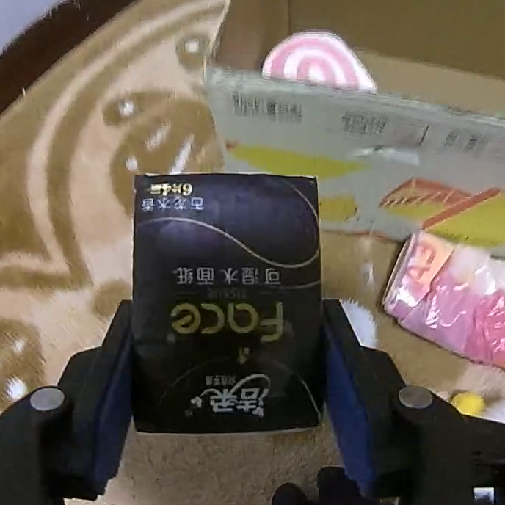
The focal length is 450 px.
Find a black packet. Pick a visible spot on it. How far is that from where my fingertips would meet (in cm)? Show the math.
Where the fingertips would meet: pixel (229, 313), depth ≈ 13.1 cm
Black packet: pixel (226, 311), depth ≈ 10.2 cm
Ahead = object depth - fingertip depth = 10.2 - 13.1 = -2.9 cm
Right of the fingertips ≈ -0.1 cm
Down from the fingertips ≈ -0.8 cm
Distance = √(ahead² + right² + down²) = √((-2.9)² + (-0.1)² + (-0.8)²) = 3.0 cm
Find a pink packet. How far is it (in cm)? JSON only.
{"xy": [458, 298], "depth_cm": 18.1}
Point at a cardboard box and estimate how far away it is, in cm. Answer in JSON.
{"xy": [475, 26], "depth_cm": 24.7}
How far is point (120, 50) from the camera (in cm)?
35.5
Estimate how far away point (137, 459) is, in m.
0.179
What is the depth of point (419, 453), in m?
0.063
